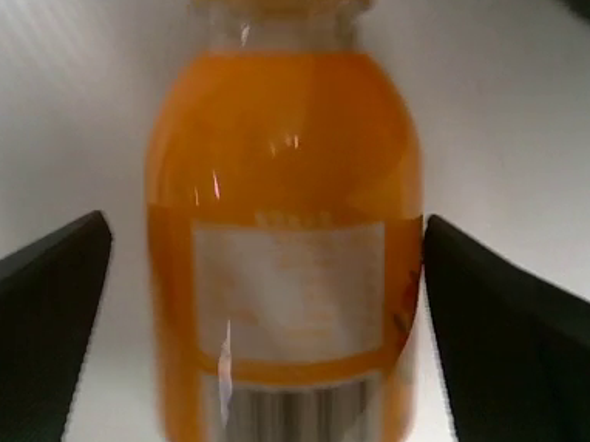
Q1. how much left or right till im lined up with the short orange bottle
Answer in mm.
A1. 5 mm to the right

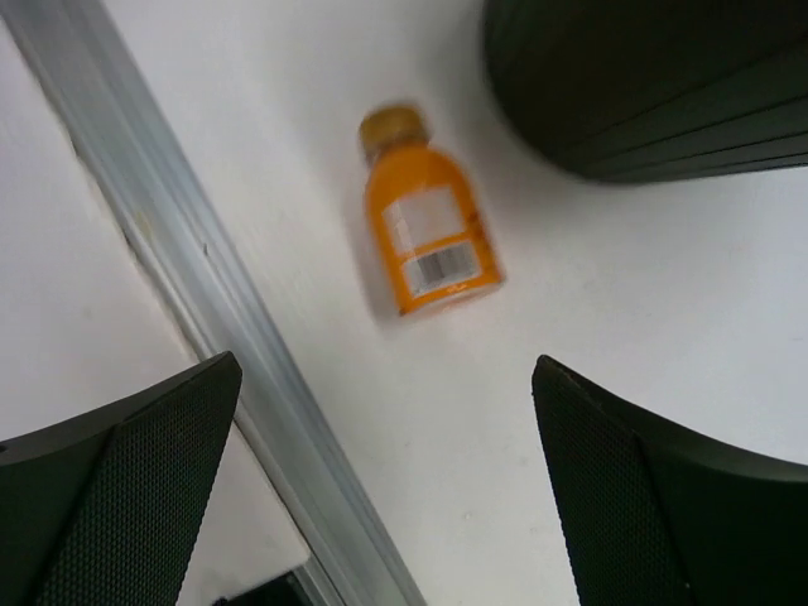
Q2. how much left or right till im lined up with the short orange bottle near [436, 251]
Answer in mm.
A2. 22 mm to the right

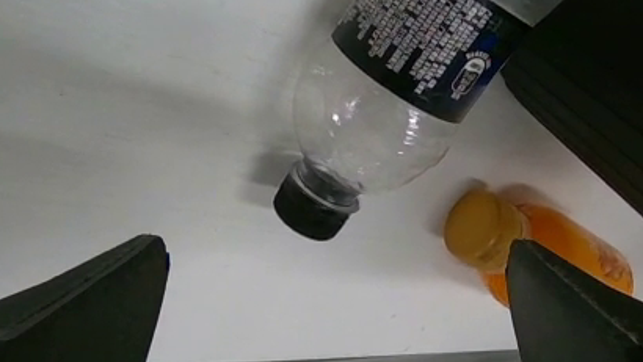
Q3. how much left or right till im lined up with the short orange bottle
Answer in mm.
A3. 72 mm to the right

